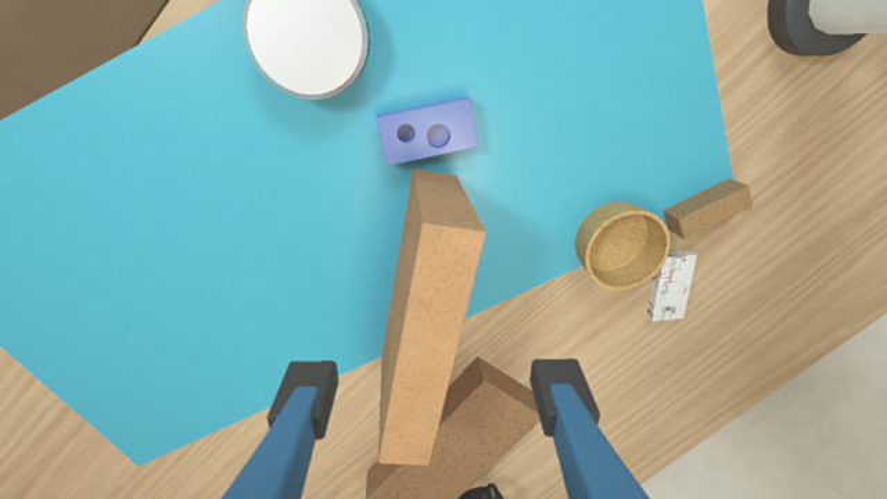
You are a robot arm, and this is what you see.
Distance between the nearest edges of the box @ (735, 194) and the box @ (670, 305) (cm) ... 2.6cm
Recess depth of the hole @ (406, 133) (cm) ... 1.5cm
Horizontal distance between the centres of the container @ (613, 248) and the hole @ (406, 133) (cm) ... 22.7cm
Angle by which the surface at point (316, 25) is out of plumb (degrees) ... 90 deg
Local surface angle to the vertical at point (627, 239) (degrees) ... 90 deg
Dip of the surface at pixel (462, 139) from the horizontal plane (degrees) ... 0 deg
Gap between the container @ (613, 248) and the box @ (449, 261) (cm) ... 12.5cm
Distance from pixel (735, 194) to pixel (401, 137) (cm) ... 30.4cm
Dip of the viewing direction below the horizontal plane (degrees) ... 65 deg
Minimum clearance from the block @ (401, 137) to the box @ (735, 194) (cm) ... 19.9cm
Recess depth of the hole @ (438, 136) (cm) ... 1.1cm
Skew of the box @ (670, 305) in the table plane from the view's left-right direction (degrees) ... 88 deg
